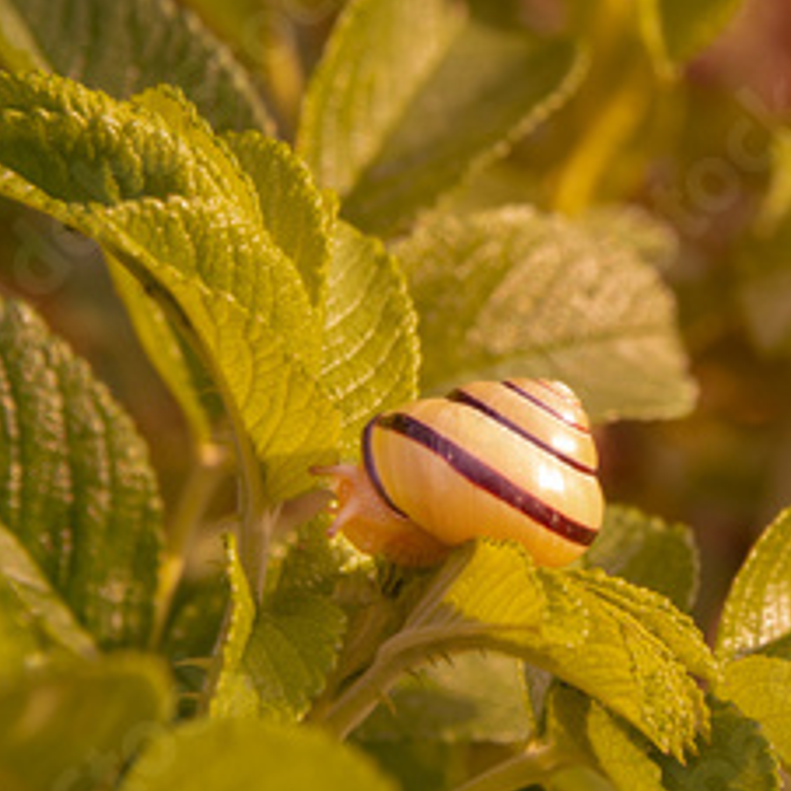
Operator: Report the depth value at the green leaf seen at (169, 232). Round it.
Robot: Depth: 18 centimetres.
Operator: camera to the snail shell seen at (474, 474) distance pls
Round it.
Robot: It's about 18 centimetres away.
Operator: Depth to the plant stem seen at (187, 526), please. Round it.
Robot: 23 centimetres or so.
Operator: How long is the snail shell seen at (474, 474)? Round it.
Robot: Around 2 centimetres, longest side.
